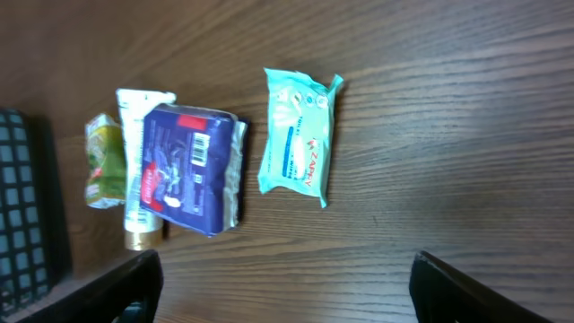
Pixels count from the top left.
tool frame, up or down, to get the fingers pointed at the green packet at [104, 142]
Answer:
Down.
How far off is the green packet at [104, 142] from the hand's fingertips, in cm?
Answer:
39.7 cm.
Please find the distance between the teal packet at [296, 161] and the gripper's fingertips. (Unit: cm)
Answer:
18.7 cm.
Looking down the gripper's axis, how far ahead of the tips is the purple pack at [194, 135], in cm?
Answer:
21.0 cm.
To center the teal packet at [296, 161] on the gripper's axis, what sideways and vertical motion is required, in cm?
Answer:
Right: 1.0 cm, down: 4.6 cm.
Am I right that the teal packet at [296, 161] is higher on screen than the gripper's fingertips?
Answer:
Yes.
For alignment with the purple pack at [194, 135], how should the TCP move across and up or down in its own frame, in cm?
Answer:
Left: 9.4 cm, down: 3.0 cm.
